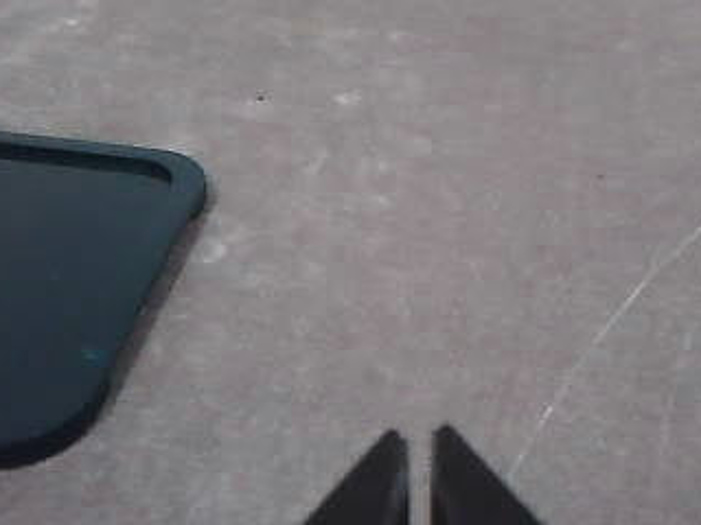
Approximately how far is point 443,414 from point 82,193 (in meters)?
0.169

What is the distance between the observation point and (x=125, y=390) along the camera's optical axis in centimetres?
30.0

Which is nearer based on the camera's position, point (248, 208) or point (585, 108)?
point (248, 208)

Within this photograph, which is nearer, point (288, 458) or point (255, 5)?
point (288, 458)

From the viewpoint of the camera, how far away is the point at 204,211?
38.2 centimetres

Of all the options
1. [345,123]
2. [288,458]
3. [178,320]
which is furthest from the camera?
[345,123]

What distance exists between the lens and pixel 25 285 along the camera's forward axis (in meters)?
0.332

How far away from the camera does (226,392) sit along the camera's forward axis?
11.86 inches

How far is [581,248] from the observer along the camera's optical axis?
37.8 cm

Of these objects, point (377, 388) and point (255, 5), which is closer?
point (377, 388)

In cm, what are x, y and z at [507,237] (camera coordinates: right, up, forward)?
(6.1, 1.0, 38.0)

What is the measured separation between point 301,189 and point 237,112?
0.070 meters

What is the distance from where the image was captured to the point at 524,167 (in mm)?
427

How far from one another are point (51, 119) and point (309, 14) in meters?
0.178

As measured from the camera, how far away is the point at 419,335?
0.329m

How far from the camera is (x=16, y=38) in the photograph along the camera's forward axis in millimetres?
495

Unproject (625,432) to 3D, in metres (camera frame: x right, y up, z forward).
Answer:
(0.083, -0.052, 0.297)

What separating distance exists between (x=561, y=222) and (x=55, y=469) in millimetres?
214

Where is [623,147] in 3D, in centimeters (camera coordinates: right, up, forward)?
(12.6, 5.3, 44.9)

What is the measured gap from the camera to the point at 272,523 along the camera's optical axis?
0.263m

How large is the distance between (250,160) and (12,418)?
16.9 cm

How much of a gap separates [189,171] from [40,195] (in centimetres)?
5.5

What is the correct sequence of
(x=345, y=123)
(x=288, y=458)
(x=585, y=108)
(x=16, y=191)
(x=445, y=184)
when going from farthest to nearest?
(x=585, y=108)
(x=345, y=123)
(x=445, y=184)
(x=16, y=191)
(x=288, y=458)
